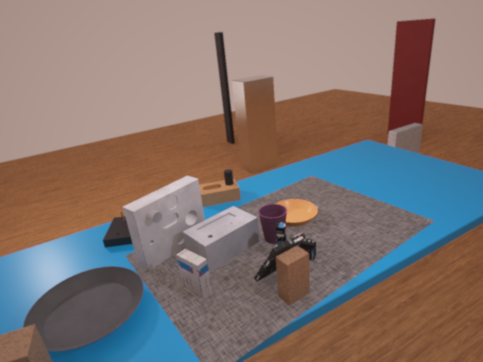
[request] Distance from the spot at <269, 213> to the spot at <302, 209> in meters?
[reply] 0.16 meters
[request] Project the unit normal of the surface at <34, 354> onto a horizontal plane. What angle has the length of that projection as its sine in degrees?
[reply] 90 degrees
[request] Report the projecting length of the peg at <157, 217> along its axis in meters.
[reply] 0.03 meters
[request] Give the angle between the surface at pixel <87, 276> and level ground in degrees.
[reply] 43 degrees
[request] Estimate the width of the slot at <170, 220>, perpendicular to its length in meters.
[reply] 0.03 meters
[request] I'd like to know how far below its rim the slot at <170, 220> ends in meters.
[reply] 0.01 meters
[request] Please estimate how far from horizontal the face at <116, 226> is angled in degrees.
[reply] 0 degrees
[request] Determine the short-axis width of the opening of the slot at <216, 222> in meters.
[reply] 0.03 meters
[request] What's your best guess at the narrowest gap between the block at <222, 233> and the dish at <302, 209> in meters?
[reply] 0.08 meters
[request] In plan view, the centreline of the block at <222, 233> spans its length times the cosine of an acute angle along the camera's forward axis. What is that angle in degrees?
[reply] 51 degrees
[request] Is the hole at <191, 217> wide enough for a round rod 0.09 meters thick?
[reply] No
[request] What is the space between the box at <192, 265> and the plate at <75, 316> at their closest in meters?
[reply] 0.08 meters
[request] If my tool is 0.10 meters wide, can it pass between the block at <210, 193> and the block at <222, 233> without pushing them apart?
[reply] Yes
